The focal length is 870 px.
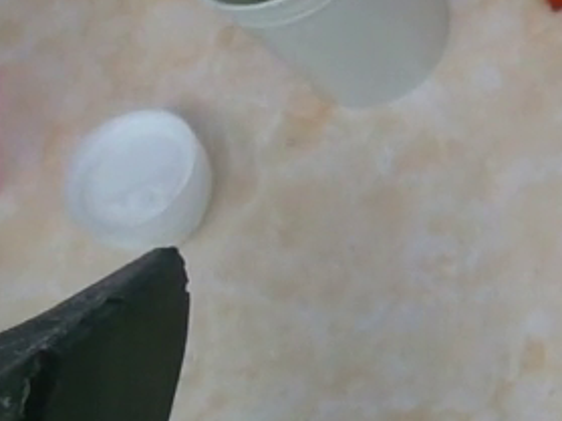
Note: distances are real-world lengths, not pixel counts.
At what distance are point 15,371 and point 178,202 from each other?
18.08 inches

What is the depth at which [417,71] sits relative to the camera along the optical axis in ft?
1.729

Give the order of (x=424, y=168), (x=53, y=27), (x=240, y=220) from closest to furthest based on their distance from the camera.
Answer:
(x=424, y=168) → (x=240, y=220) → (x=53, y=27)

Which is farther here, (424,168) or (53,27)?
(53,27)

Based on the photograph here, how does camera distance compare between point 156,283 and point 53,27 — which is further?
point 53,27

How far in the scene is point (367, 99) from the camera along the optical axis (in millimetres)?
539

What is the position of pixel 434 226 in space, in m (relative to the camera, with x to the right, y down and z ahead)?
(0.092, 0.010, 0.514)

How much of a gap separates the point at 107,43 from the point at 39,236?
14.4 cm

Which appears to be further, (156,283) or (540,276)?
(540,276)

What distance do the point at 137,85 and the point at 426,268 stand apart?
25.1 centimetres

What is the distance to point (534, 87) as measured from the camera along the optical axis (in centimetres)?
50.4

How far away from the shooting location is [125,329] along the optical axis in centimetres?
12.4

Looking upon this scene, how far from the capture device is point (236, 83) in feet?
1.954

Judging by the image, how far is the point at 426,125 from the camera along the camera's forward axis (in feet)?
1.740

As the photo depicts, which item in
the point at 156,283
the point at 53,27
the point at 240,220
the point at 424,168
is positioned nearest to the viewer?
the point at 156,283

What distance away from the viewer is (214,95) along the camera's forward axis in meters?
0.601

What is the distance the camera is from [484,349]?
48.6cm

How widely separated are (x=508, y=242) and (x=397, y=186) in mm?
78

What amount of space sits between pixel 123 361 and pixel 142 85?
1.714 ft

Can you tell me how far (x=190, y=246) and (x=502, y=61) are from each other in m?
0.232

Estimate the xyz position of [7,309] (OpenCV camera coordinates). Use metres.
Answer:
(-0.180, 0.065, 0.635)

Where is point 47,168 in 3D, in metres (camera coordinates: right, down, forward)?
(-0.160, -0.031, 0.648)

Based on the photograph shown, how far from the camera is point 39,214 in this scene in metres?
0.641
